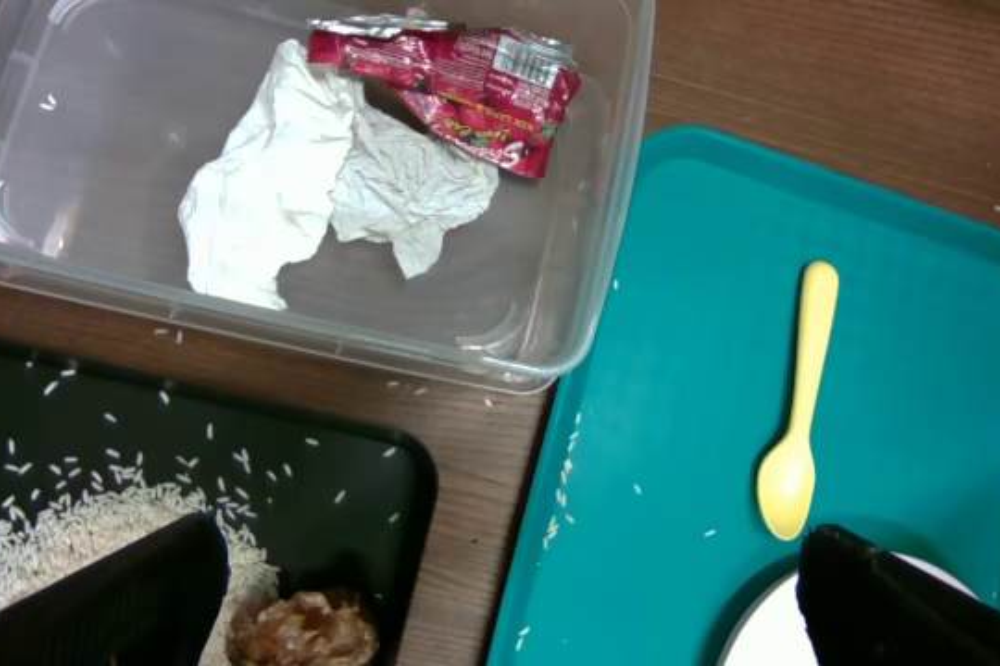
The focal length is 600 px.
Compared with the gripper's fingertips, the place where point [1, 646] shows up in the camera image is lower.
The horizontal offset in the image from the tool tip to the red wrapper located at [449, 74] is 3.3 cm to the left.
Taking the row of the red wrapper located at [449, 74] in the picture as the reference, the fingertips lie below it.
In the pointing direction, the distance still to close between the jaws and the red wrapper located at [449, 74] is 26.5 cm.
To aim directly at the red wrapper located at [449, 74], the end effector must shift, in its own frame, up.
